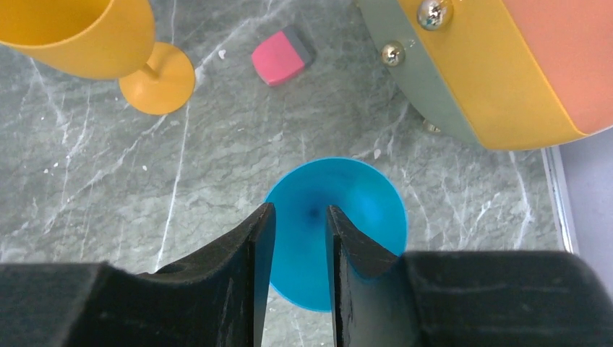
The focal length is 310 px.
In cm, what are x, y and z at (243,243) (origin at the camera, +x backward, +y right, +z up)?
(-9.2, -2.0, -2.1)

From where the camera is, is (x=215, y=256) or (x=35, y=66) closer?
(x=215, y=256)

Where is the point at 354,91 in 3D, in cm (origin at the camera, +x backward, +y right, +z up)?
(-33.9, 4.6, 8.7)

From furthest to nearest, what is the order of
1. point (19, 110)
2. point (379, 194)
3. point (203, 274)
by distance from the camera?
point (19, 110) > point (379, 194) > point (203, 274)

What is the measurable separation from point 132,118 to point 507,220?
42.1 centimetres

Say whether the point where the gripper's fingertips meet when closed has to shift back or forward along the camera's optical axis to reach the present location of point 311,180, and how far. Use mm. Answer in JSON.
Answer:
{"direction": "forward", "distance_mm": 42}

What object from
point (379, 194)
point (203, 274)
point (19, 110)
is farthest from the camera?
point (19, 110)

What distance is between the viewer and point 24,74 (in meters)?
0.306

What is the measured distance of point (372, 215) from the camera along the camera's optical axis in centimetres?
19.6

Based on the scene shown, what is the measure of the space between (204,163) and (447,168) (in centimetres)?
26.4

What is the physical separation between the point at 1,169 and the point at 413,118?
1.380 ft

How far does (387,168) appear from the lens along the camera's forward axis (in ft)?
1.121

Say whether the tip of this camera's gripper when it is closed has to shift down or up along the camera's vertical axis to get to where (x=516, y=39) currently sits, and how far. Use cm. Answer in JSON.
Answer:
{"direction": "up", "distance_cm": 9.4}

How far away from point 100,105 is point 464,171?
0.391 metres

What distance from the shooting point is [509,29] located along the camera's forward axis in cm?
17.5

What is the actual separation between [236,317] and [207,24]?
327 millimetres

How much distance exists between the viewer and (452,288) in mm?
31

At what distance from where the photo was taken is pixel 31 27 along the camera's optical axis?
0.605 feet

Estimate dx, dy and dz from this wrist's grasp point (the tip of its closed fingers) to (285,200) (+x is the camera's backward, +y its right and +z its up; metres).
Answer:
(-0.040, -0.010, 0.002)

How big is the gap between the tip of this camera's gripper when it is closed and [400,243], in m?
0.065

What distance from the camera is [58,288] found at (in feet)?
0.104

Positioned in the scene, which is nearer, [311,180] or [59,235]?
[311,180]

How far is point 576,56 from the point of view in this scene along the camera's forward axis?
0.155 m

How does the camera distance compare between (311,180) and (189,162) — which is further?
(189,162)

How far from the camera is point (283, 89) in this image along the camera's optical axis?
332 millimetres

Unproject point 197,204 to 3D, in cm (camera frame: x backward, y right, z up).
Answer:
(-32.0, -11.7, -3.4)

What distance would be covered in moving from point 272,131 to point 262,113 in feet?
0.072
